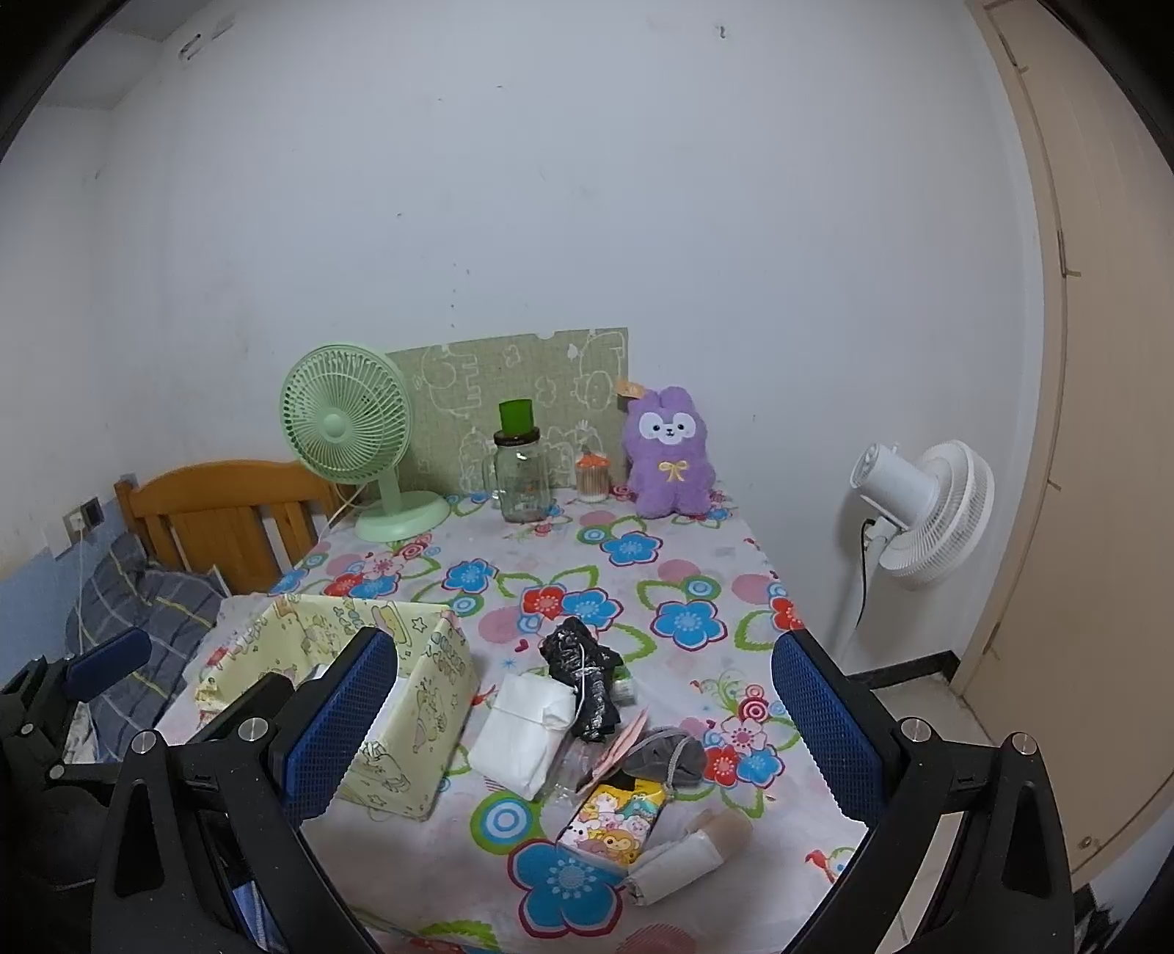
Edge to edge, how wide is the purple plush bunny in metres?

0.133

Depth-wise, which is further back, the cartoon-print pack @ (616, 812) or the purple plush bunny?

purple plush bunny

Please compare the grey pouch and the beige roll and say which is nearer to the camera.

beige roll

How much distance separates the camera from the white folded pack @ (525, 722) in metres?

0.292

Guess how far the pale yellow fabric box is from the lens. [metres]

0.256

